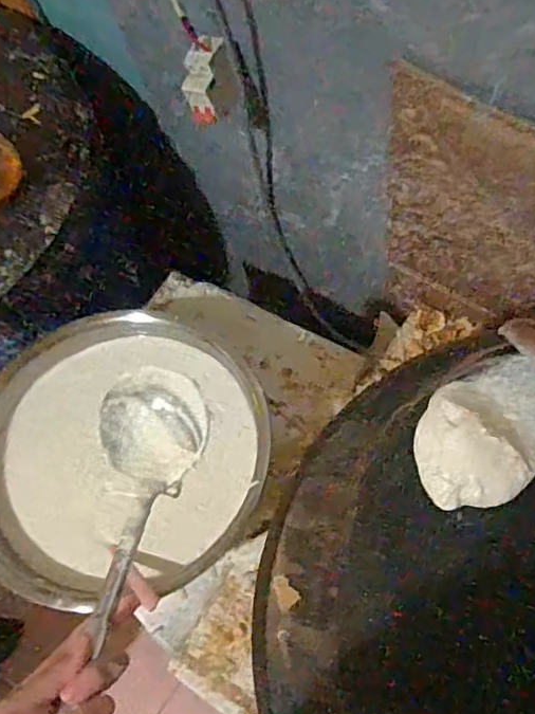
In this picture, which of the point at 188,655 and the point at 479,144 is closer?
the point at 479,144

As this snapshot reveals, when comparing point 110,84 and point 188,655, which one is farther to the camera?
point 110,84

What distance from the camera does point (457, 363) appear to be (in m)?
0.571

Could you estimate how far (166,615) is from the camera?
0.773 meters

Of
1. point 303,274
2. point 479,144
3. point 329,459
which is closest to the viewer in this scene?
point 329,459

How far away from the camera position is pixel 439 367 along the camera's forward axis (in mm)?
572

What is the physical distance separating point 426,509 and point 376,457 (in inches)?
2.54

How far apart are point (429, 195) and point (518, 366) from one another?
0.860ft

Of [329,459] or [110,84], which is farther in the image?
[110,84]

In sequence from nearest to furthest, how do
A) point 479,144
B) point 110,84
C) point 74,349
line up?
point 479,144
point 74,349
point 110,84

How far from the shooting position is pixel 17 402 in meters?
0.834

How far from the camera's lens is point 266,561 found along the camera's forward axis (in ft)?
1.738

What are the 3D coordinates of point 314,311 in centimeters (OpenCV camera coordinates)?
(9.1, -8.1, 111.7)

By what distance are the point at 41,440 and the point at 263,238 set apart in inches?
19.50

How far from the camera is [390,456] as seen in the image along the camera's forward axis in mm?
535

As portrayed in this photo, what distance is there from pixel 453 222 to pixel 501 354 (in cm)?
22.5

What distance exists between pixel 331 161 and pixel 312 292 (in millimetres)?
312

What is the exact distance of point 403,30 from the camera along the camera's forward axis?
0.577 m

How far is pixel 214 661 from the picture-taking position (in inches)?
29.62

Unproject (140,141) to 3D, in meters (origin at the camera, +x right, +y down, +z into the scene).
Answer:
(-0.193, -0.331, 0.988)

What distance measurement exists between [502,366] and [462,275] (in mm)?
291

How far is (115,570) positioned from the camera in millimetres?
493

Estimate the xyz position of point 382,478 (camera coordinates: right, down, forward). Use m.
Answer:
(0.105, 0.112, 0.529)
